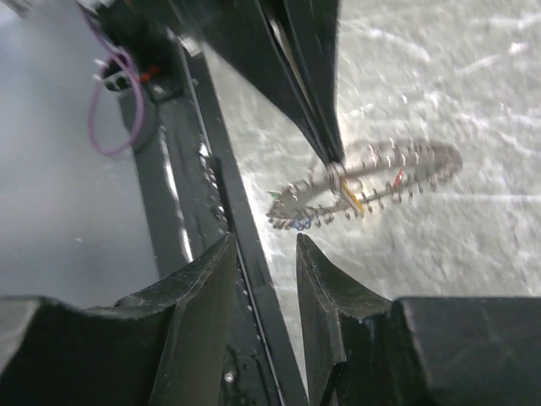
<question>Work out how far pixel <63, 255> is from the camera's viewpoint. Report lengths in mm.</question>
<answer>510</answer>
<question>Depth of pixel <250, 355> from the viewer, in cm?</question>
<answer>41.3</answer>
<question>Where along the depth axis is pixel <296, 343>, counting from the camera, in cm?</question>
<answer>40.7</answer>
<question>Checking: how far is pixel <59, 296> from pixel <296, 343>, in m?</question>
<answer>0.362</answer>
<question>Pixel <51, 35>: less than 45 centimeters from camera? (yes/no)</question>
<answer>no</answer>
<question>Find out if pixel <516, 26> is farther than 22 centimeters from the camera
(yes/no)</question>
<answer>yes</answer>
